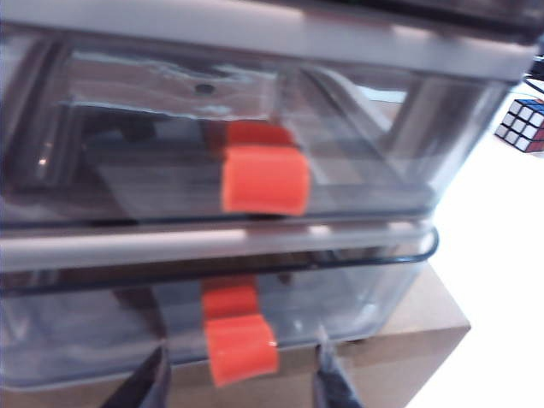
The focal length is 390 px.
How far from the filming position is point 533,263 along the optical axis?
1.240 ft

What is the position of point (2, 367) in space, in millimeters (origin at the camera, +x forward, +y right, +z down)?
(115, -79, 48)

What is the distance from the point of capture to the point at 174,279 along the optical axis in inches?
4.20

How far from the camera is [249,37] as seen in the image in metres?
0.074

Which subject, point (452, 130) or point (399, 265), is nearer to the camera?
point (452, 130)

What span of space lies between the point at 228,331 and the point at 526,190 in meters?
0.534

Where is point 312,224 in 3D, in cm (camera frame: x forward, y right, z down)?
(10.8, 1.1, 0.6)

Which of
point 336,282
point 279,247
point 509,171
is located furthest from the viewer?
point 509,171

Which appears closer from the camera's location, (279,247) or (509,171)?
(279,247)

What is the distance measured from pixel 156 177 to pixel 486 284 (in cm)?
33.6

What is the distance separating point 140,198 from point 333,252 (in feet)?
0.191

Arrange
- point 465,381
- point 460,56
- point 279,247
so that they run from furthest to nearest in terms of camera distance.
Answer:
point 465,381 > point 279,247 > point 460,56

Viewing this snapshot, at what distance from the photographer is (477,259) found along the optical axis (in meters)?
0.364

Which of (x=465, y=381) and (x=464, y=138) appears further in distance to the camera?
(x=465, y=381)

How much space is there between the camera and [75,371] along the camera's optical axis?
120 millimetres

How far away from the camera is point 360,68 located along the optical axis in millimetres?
83

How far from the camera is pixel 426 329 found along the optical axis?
0.521 ft

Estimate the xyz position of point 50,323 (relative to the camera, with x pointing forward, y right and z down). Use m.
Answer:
(0.108, -0.060, 0.033)

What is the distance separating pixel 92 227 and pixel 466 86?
3.69 inches

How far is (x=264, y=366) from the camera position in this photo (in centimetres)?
10.7

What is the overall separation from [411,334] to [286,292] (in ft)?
0.216

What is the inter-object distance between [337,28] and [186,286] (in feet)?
0.252

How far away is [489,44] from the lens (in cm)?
8.5
